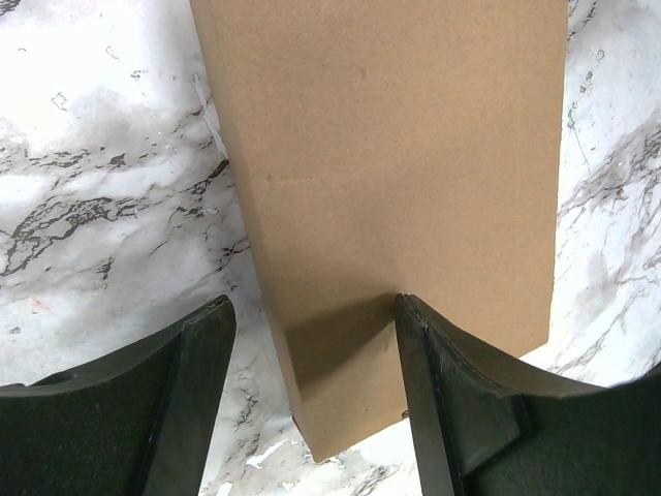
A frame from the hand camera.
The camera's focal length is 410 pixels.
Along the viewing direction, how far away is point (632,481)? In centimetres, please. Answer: 3.9 cm
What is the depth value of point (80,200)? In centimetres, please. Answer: 12.6 cm
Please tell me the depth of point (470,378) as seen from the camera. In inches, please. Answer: 2.9 in
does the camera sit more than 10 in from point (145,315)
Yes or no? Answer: no
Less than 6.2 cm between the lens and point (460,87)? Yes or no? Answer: no
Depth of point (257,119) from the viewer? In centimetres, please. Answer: 11.0 cm
